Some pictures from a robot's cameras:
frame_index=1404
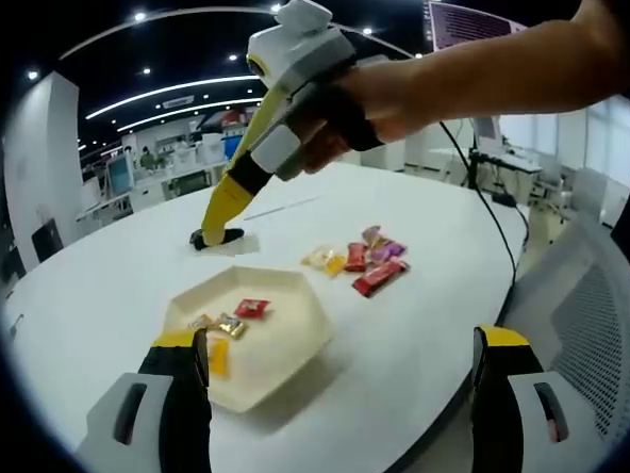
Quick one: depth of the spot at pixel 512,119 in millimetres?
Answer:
2487 millimetres
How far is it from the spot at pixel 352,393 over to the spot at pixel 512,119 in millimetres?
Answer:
4817 millimetres
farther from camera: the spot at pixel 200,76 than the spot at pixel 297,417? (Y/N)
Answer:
Y
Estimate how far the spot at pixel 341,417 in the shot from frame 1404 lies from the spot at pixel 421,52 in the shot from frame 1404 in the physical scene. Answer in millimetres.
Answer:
5193 millimetres
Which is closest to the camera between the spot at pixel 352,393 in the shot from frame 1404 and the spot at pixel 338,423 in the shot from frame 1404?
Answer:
the spot at pixel 338,423 in the shot from frame 1404
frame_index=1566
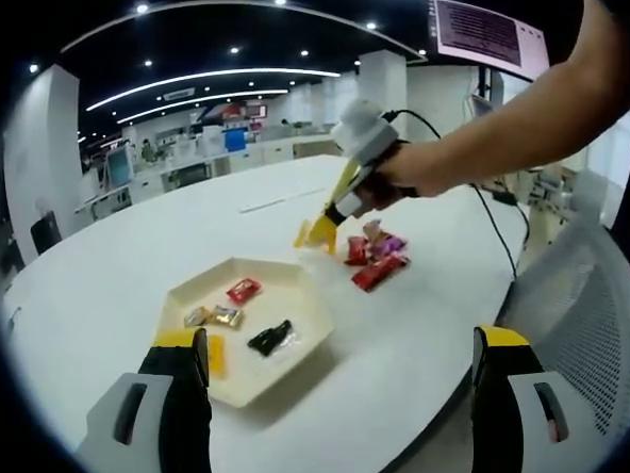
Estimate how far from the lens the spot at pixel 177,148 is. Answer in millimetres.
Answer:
1919 millimetres
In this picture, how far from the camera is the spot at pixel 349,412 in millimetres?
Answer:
151 millimetres
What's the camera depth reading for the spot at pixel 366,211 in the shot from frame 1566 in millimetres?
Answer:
299 millimetres
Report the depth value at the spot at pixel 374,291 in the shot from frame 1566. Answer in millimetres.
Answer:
291 millimetres
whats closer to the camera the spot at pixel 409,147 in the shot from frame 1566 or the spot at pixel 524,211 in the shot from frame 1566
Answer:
the spot at pixel 409,147 in the shot from frame 1566
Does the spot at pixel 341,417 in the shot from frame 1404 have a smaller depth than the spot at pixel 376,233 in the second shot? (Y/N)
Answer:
Y
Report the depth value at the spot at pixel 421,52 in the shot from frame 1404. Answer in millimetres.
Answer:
2984 millimetres
